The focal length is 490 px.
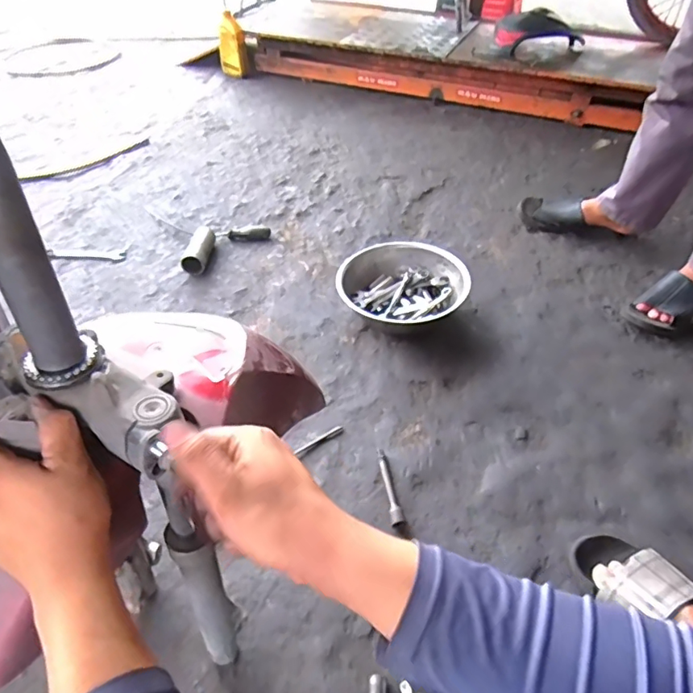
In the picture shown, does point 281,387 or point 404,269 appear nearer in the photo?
point 281,387

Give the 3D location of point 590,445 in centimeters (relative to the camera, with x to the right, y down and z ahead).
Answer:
(41.0, 16.6, 83.2)

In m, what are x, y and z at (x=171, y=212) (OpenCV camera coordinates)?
(-0.474, -0.363, 1.340)

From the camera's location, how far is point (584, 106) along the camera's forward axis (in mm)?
1611

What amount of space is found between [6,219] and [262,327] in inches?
30.09

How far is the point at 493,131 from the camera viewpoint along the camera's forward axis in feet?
5.40

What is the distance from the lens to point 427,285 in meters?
1.06

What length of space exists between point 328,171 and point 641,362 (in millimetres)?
988

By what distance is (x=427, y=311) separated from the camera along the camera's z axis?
98.1cm

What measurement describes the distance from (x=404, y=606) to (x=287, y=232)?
3.645 ft

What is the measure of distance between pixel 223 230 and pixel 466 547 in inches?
37.30

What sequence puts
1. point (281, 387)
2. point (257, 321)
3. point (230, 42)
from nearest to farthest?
point (281, 387), point (257, 321), point (230, 42)

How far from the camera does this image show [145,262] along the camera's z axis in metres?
1.19

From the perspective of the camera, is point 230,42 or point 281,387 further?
point 230,42

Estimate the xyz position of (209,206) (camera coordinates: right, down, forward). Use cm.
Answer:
(-37.9, -38.8, 137.3)

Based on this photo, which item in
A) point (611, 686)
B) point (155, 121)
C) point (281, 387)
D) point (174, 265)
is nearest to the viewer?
point (611, 686)

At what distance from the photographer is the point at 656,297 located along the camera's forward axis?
1.02m

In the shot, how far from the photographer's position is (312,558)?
0.28 m

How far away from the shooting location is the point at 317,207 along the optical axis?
1351 mm

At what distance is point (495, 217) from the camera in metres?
1.31

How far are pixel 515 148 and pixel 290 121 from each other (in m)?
0.76

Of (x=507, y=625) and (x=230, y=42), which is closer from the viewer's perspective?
(x=507, y=625)

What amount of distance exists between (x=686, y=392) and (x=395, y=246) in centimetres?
62.9
